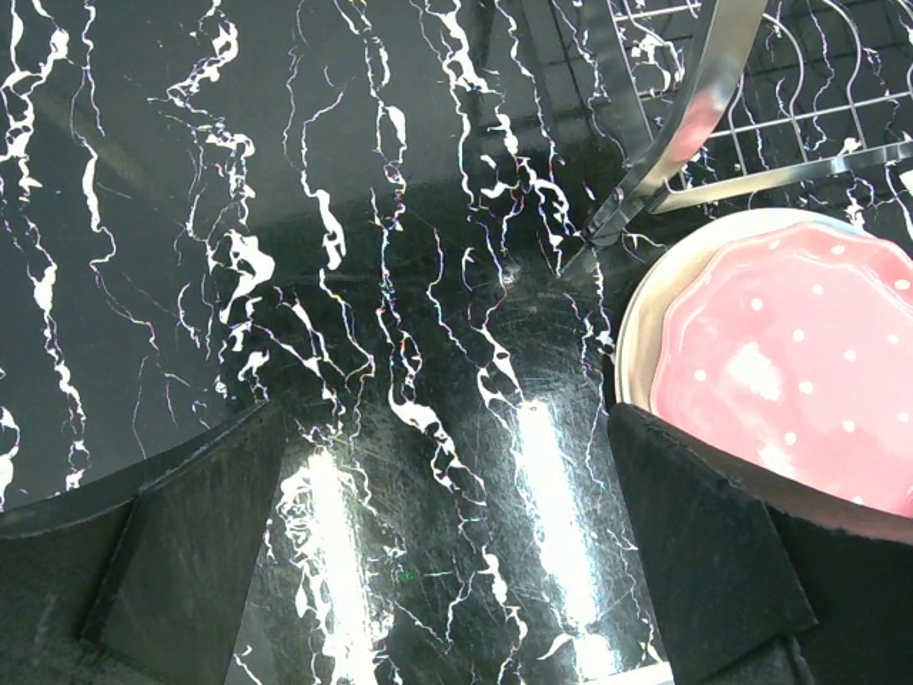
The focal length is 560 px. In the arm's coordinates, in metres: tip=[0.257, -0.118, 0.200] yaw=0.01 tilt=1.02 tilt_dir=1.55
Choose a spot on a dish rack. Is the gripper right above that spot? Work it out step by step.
Dish rack: pixel (692, 57)
Spot straight below the gripper: (438, 428)
Gap right in the picture ≈ 0.087 m
Gap up in the picture ≈ 0.133 m
Picture right, in the arm's axes = (cos(yaw), sin(yaw)) = (cos(0.01), sin(0.01)) = (1.000, 0.010)
Picture up, in the arm's axes = (-sin(yaw), cos(yaw)) = (-0.010, 1.000)
Move = gap right × picture right + gap up × picture up = 0.087 × (1.000, 0.010) + 0.133 × (-0.010, 1.000) = (0.086, 0.134) m
Goal = tip + move = (0.257, -0.118) + (0.086, 0.134) = (0.343, 0.016) m
Length of the move = √(0.086² + 0.134²) = 0.159 m
Lined up (within 0.02 m)? 0.159 ≥ 0.02, so no
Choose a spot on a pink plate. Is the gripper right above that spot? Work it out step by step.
Pink plate: pixel (785, 370)
Spot straight below the gripper: (438, 428)
Gap right in the picture ≈ 0.201 m
Gap up in the picture ≈ 0.035 m
Picture right, in the arm's axes = (cos(yaw), sin(yaw)) = (cos(0.01), sin(0.01)) = (1.000, 0.010)
Picture up, in the arm's axes = (-sin(yaw), cos(yaw)) = (-0.010, 1.000)
Move = gap right × picture right + gap up × picture up = 0.201 × (1.000, 0.010) + 0.035 × (-0.010, 1.000) = (0.201, 0.037) m
Goal = tip + move = (0.257, -0.118) + (0.201, 0.037) = (0.458, -0.081) m
Length of the move = √(0.201² + 0.037²) = 0.204 m
Lined up (within 0.02 m)? 0.204 ≥ 0.02, so no
